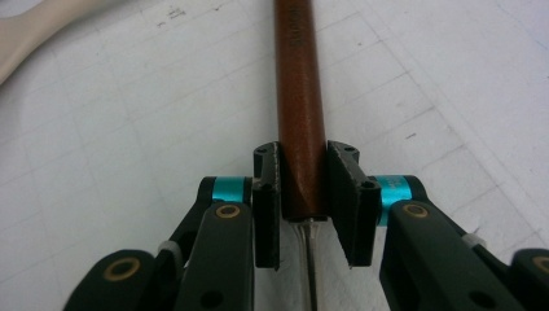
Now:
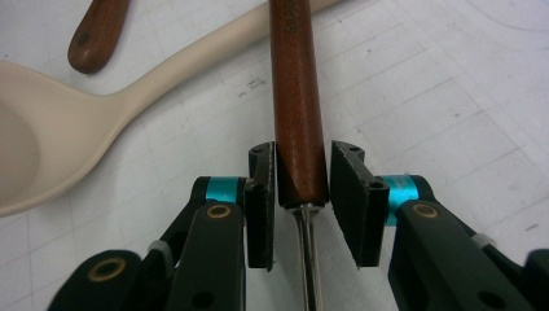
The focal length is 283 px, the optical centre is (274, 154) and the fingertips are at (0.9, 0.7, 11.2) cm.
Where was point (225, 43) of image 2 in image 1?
out of view
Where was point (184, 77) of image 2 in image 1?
[97, 1]
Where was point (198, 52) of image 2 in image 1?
out of view
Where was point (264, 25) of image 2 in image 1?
out of view
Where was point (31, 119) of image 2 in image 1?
out of view
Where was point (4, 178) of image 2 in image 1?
out of view
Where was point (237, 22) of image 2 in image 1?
out of view
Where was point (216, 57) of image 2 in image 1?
out of view
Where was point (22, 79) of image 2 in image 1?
out of view
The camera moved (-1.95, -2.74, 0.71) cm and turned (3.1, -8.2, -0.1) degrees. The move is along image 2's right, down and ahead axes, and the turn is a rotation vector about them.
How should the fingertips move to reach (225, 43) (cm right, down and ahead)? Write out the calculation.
In image 1: out of view, so can't triangulate
Depth ≈ 13.9 cm
Right of the camera = (x − centre x) × depth / focal length = (225 − 274) × 13.9 / 283 = -2.4 cm
Down from the camera = (y − centre y) × depth / focal length = (43 − 154) × 13.9 / 283 = -5.5 cm
Offset = (right, down, depth) − fingertips = (-2.4, -5.5, 13.9) − (0.9, 0.7, 11.2) = (-3.3, -6.2, 2.7) cm
If I closed now, would that point be between the fingertips? no
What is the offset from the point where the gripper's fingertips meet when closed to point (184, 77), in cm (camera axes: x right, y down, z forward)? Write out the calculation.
In image 1: (97, 1)
Lens distortion: small
Corrected for the turn = (97, 1) rotated by (-3.1, 8.2, 0.1) degrees = (153, 30)
Parallax in y = 30 − 77 = -47 px
Pixels from centre = 30 − 154 = -124 px
Depth = (focal length × move down − pixels from centre × move ahead) / parallax = (283 × (-2.74) − (-124) × 0.71) / (-47) = (-775.42 − (-88.04)) / (-47) = -687.38 / (-47) = 14.6 cm
Right of the camera = (x − centre x) × depth / focal length = (184 − 274) × 14.6 / 283 = -4.6 cm
Down from the camera = (y − centre y) × depth / focal length = (77 − 154) × 14.6 / 283 = -4.0 cm
Offset = (right, down, depth) − fingertips = (-4.6, -4.0, 14.6) − (0.9, 0.7, 11.2) = (-5.5, -4.7, 3.4) cm
If I closed now, would that point be between the fingertips? no
